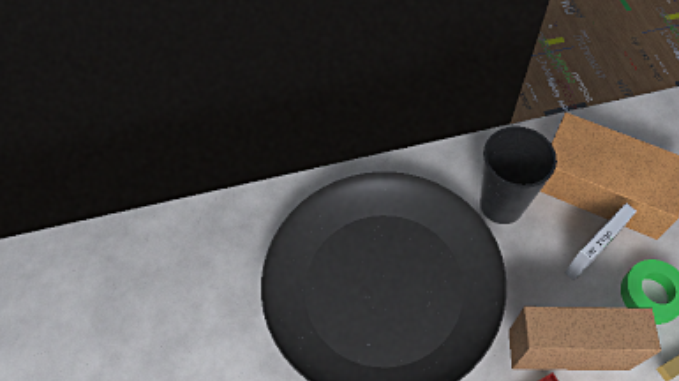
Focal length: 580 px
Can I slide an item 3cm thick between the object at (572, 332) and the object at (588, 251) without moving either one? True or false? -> True.
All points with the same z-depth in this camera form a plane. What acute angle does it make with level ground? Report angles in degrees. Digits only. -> 30
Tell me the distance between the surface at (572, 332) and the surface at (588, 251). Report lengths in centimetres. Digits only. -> 9
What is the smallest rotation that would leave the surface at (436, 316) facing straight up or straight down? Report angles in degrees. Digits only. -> 0
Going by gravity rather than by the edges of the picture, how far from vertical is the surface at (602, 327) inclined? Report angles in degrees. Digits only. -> 90
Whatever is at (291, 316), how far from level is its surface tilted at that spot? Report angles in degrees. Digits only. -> 28
